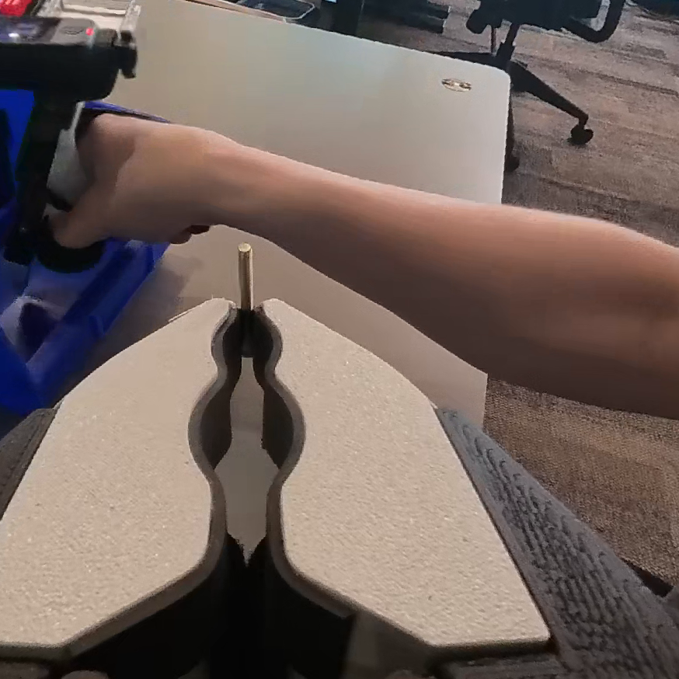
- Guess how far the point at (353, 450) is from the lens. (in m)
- Roughly 0.088 metres.
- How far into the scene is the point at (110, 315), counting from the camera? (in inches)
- Roughly 15.1 inches.
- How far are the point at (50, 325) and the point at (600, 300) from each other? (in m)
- Roughly 0.332 metres.
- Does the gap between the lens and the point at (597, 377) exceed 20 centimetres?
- Yep.
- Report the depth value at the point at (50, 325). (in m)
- Roughly 0.397 metres.
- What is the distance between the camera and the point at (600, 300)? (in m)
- Roughly 0.356 metres.
